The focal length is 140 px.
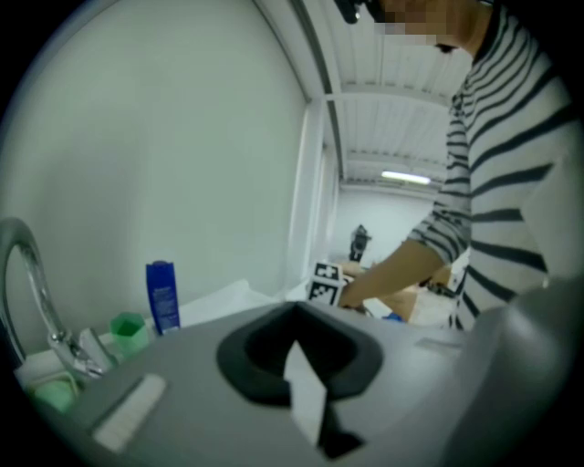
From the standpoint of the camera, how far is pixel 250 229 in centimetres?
73.4

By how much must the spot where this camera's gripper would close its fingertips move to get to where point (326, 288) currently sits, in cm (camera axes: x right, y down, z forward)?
(5.1, 4.7, 12.4)

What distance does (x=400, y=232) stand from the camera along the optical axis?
135.99 inches

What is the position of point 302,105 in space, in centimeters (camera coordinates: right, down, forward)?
(9.3, -133.2, 112.9)

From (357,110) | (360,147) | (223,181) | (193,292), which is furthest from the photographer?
(360,147)

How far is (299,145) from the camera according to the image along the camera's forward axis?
1.20 m

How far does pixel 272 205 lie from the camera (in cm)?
91.6

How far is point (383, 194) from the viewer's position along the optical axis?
3.62m

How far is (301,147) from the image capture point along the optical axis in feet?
4.03

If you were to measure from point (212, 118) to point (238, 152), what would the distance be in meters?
0.20

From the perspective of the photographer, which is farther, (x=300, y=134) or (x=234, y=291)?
(x=300, y=134)

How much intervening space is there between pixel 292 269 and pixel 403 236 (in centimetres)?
390.0

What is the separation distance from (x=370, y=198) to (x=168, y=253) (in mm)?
4504

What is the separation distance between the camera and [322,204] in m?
2.13

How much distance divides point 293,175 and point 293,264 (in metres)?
0.81

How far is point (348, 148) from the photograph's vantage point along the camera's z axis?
2.45m

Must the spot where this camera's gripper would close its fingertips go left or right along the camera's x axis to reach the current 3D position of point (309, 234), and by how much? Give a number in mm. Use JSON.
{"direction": "right", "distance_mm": 141}

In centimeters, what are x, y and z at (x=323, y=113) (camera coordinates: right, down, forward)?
(32.9, -131.6, 121.7)

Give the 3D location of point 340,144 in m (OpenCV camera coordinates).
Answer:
(0.840, -1.574, 2.135)

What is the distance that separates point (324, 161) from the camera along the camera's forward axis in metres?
2.10

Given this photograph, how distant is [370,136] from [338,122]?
0.77 meters

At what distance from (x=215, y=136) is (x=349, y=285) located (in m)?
0.67

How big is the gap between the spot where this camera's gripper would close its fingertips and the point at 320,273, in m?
0.15

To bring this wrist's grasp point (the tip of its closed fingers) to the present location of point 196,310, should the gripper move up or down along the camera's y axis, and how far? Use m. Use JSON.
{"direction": "down", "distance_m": 0.154}

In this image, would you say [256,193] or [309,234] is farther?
[309,234]

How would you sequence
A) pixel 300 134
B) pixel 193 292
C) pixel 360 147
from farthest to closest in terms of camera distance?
pixel 360 147 → pixel 300 134 → pixel 193 292
